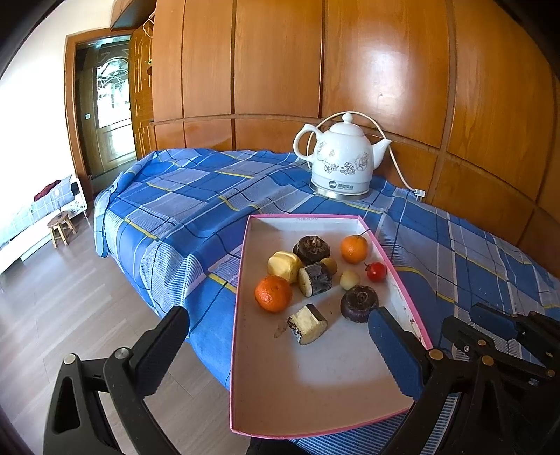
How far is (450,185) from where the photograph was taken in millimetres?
454

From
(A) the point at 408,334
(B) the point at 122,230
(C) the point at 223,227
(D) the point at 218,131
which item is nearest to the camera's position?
(A) the point at 408,334

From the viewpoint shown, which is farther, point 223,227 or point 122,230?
point 122,230

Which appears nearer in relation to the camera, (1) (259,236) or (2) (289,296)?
(2) (289,296)

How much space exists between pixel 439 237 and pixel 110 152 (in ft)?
14.767

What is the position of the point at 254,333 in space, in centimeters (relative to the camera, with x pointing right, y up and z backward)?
(-2.4, -9.1, -20.7)

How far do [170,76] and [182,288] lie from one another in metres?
1.207

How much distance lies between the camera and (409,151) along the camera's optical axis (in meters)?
0.487

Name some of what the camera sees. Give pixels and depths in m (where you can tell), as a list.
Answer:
- dark round water chestnut [359,303]
- red cherry tomato [376,271]: 0.255 m
- orange [273,293]: 0.210 m
- tray [242,280]: 0.239 m
- blue checked cloth [182,210]: 0.421 m

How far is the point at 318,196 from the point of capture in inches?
18.69

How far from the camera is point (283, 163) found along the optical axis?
68.2 centimetres

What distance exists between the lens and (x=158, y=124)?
1049 millimetres

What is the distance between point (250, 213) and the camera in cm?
37.2

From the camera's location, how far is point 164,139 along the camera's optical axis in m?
1.086

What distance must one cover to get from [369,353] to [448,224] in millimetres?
438

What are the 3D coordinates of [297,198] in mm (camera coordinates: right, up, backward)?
(42, 100, -462)

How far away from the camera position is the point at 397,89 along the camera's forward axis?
405 mm

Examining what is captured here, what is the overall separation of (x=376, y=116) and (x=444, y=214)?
0.334 metres
